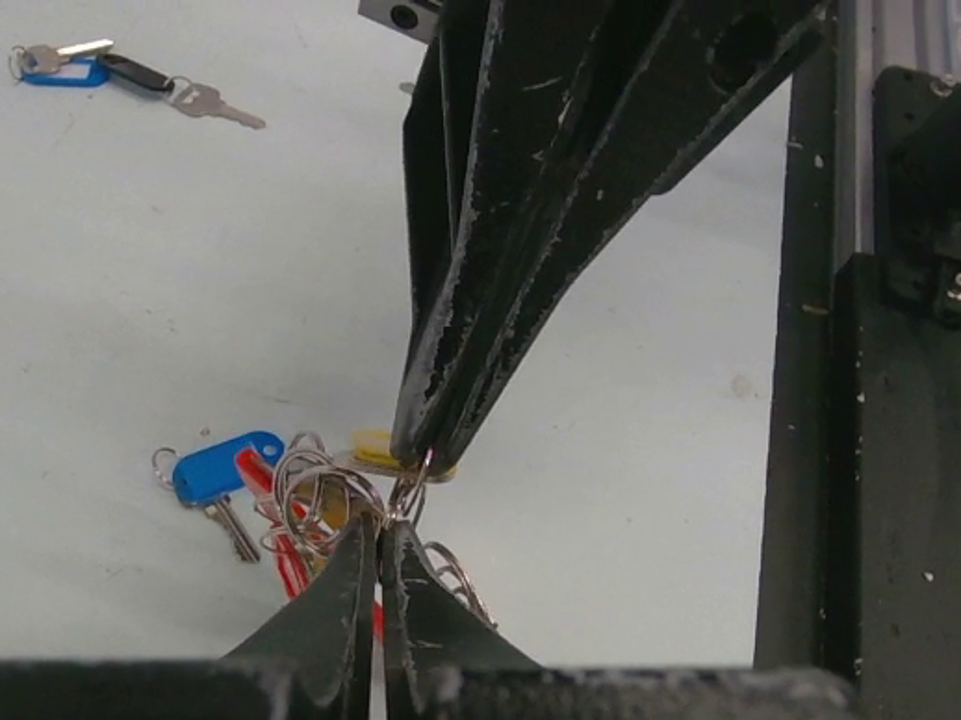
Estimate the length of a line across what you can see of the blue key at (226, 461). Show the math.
Physical size ≈ 2.1 cm
Endpoints: (220, 444), (237, 489)
Apparent size = sqrt((237 - 220)^2 + (489 - 444)^2) = 48 px
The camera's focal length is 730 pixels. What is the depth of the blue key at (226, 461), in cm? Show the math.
Distance = focal length * physical size / apparent size = 730 * 2.1 / 48 = 31.9 cm
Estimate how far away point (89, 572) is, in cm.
28.5
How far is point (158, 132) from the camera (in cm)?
39.5
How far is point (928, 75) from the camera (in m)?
0.46
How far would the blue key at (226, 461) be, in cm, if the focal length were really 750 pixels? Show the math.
Distance = focal length * physical size / apparent size = 750 * 2.1 / 48 = 32.8 cm
